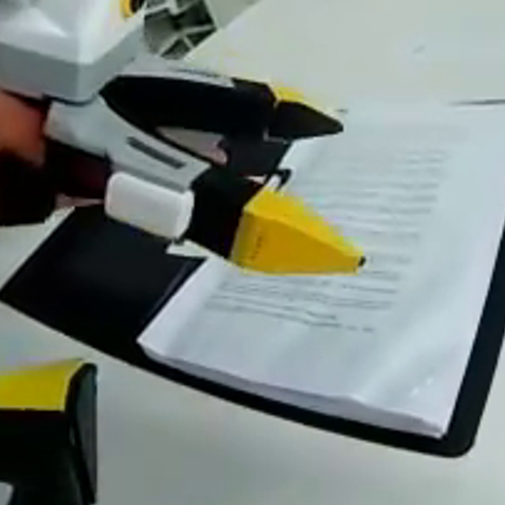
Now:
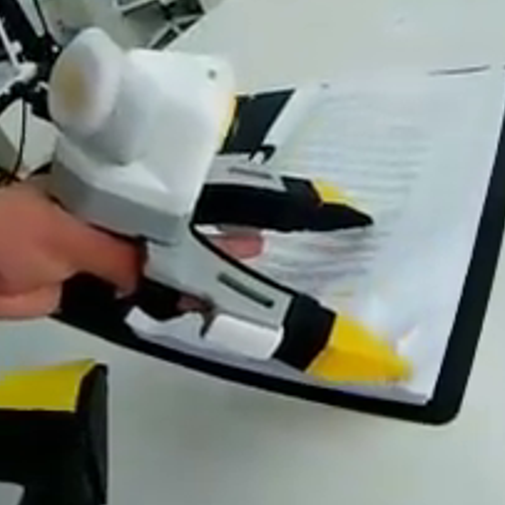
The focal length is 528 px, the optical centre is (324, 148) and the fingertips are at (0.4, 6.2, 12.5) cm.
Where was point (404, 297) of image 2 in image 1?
[422, 328]
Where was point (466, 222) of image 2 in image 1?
[483, 255]
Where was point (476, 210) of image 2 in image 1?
[493, 243]
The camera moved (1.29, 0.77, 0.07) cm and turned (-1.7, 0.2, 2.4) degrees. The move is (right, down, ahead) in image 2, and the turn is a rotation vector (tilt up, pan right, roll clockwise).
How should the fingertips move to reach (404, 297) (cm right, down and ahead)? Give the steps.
Same point in image 1: (422, 328)
Lens distortion: too large to triangulate
Estimated depth ≈ 27.7 cm
Right of the camera ≈ 4.4 cm
Down from the camera ≈ 8.1 cm
Offset = (right, down, depth) - fingertips = (4.4, 8.1, 27.7) - (0.4, 6.2, 12.5) = (4.0, 1.9, 15.2) cm
Between the fingers? no
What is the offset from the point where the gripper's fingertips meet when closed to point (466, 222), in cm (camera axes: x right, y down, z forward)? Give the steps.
Same point in image 1: (483, 255)
Lens distortion: too large to triangulate
Estimated depth ≈ 31.0 cm
Right of the camera ≈ 8.6 cm
Down from the camera ≈ 4.5 cm
Offset = (right, down, depth) - fingertips = (8.6, 4.5, 31.0) - (0.4, 6.2, 12.5) = (8.2, -1.7, 18.5) cm
Between the fingers? no
